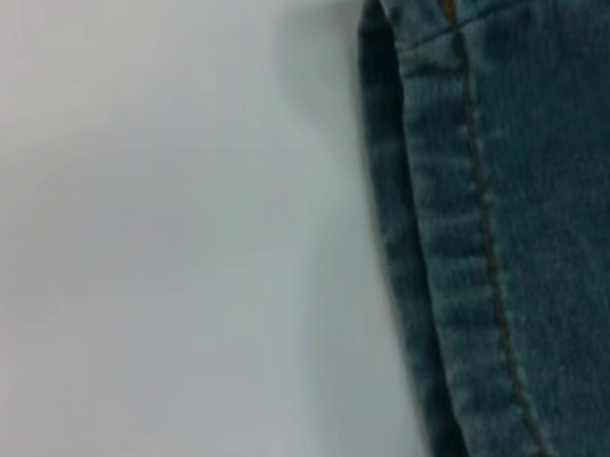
Depth estimate for the hem @ x=445, y=251, please. Answer in cm.
20.9 cm
Say the depth of pixel x=450, y=89. Answer in cm.
21.0 cm
From the camera, how far is pixel x=390, y=129 (cm)?
21.7 cm
What's the distance from my viewpoint to pixel x=175, y=66 (cm)?
22.9 cm
How far does pixel x=25, y=324 lie from the point of view of this shot (cm)?
22.0 cm
Could you estimate how far pixel x=484, y=87 is from the camera (cm)?
20.9 cm
Find the distance between pixel x=257, y=297 and the camera. Answer in cm.
21.5 cm
